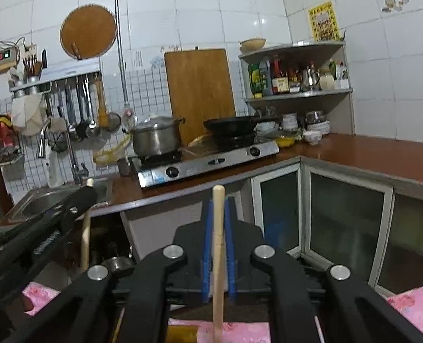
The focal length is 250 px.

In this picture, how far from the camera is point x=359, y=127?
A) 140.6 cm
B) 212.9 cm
A
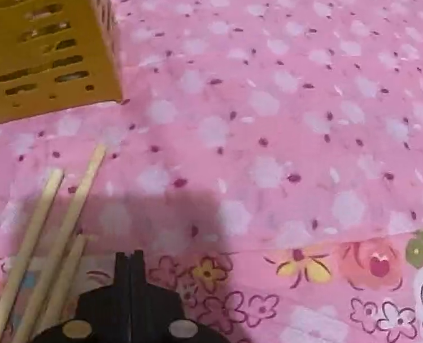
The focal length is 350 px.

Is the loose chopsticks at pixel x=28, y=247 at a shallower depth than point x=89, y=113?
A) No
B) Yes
B
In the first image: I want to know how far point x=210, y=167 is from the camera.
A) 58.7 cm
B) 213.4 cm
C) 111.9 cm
C
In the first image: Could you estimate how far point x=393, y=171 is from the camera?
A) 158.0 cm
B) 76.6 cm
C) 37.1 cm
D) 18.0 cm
B
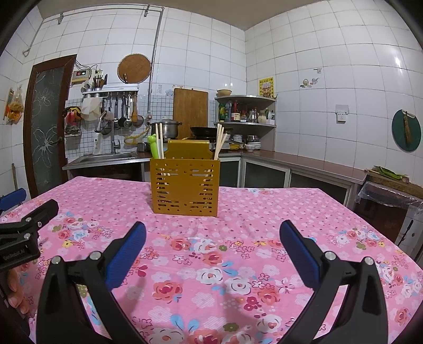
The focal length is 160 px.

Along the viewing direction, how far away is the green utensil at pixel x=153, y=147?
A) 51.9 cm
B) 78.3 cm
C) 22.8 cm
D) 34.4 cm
D
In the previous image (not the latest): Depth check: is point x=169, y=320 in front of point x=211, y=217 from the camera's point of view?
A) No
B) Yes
B
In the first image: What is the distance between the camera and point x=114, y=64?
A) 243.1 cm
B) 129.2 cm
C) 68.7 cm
B
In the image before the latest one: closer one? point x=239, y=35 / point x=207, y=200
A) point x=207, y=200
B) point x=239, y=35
A
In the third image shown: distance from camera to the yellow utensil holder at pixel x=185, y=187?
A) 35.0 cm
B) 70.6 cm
A
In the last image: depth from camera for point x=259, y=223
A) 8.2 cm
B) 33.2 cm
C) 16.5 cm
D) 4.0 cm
B
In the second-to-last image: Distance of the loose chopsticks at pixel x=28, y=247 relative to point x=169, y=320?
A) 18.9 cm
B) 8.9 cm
B
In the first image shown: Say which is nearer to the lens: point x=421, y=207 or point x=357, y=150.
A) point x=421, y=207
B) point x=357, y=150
A
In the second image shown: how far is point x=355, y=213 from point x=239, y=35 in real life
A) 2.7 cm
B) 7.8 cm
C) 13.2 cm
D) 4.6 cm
C
